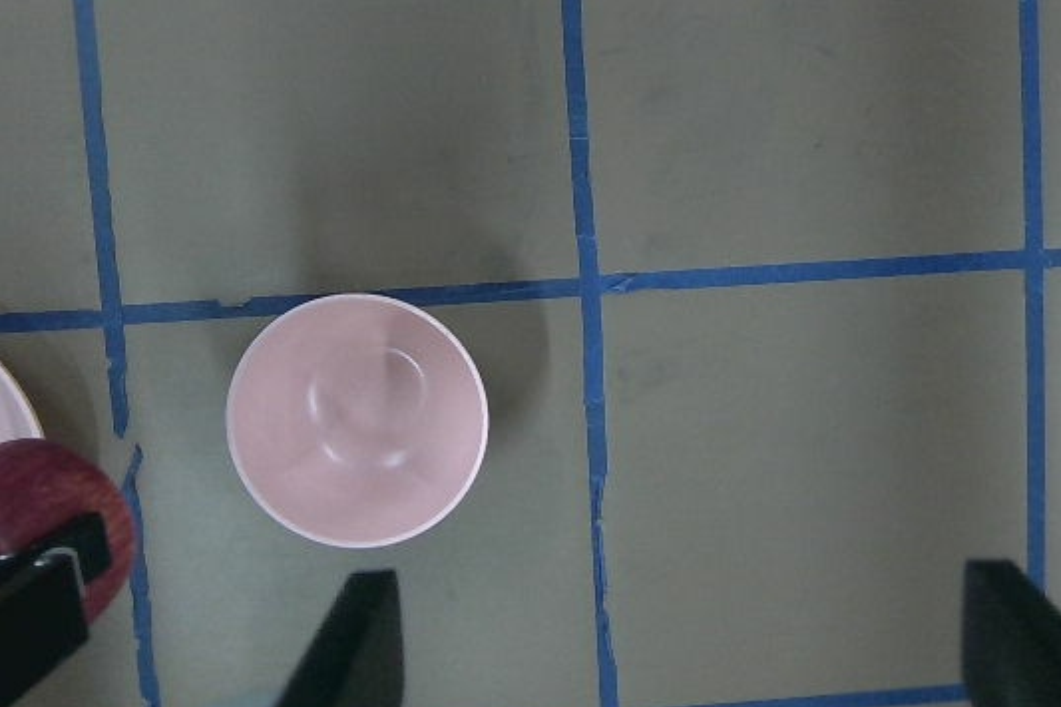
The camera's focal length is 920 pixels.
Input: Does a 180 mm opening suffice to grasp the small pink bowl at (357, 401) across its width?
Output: yep
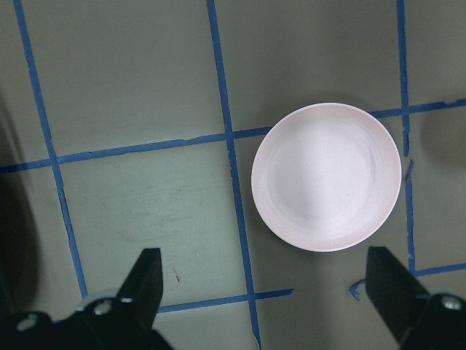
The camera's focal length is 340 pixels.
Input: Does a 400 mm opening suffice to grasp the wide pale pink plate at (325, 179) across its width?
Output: yep
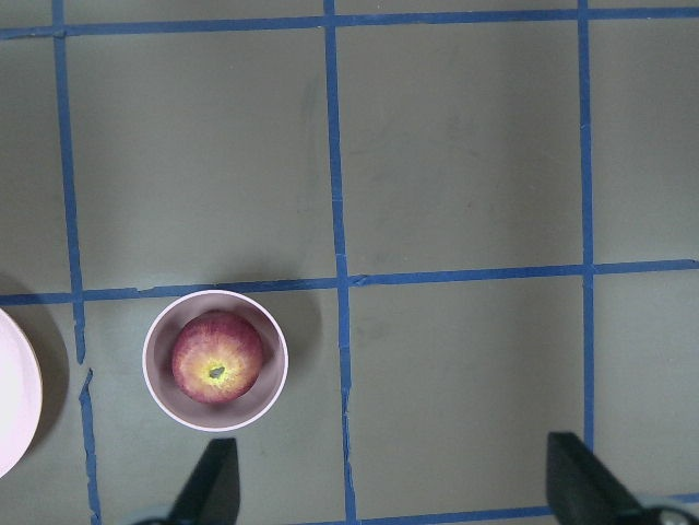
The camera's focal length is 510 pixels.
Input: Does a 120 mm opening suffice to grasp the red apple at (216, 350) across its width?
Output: yep
